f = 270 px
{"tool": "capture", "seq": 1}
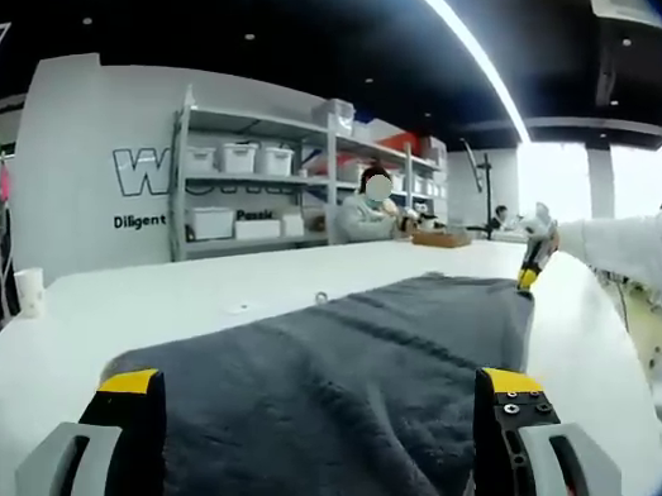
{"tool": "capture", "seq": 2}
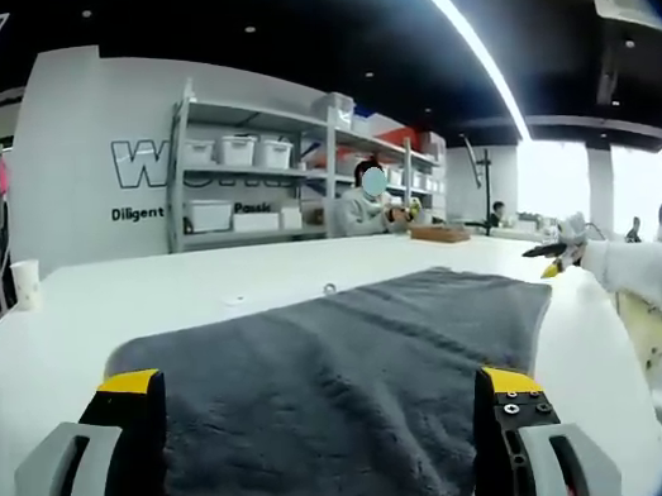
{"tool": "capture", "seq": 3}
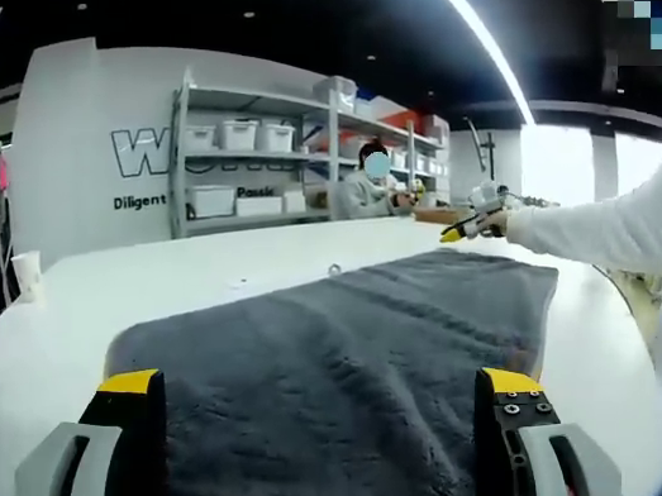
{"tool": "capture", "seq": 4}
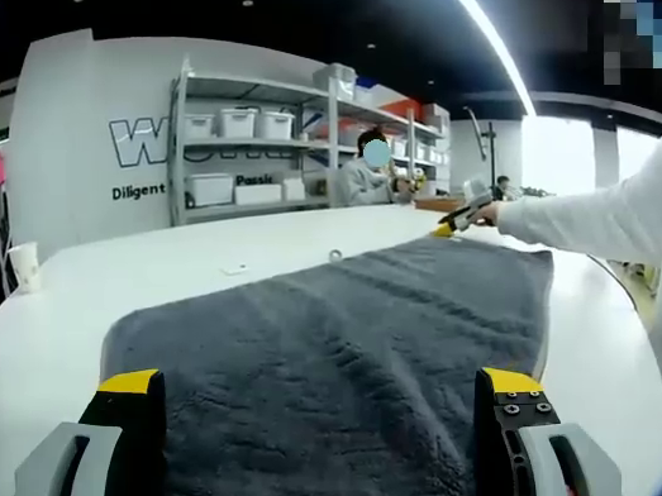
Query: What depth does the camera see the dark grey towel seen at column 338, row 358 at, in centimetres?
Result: approximately 19.2 centimeters
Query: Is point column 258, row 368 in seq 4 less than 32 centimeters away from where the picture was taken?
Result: yes
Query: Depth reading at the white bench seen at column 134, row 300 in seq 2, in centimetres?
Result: approximately 37.4 centimeters
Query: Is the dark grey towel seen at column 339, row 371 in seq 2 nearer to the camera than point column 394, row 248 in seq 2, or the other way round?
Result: the dark grey towel seen at column 339, row 371 in seq 2
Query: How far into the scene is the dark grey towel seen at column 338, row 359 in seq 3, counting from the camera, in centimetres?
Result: approximately 21.2 centimeters
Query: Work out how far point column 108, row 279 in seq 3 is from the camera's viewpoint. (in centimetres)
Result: approximately 40.0 centimeters
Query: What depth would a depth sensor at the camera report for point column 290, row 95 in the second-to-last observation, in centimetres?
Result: approximately 290.1 centimeters
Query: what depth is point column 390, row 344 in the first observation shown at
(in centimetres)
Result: approximately 29.4 centimeters
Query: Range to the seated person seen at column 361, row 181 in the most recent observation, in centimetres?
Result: approximately 178.1 centimeters
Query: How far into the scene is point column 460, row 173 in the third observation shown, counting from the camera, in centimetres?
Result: approximately 557.2 centimeters
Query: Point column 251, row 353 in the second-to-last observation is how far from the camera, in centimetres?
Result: approximately 21.6 centimeters
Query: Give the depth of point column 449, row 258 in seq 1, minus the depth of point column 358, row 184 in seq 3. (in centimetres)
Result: -81.8 centimeters
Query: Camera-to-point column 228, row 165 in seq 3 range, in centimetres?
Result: approximately 253.3 centimeters
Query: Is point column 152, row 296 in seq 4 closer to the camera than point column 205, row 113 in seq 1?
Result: yes
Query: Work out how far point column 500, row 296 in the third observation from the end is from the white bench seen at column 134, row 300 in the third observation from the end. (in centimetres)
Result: approximately 66.2 centimeters
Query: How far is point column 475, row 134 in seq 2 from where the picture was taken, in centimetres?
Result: approximately 488.9 centimeters
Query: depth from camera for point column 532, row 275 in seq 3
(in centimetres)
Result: approximately 42.4 centimeters
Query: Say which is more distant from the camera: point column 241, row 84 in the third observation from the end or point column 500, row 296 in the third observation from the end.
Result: point column 241, row 84 in the third observation from the end
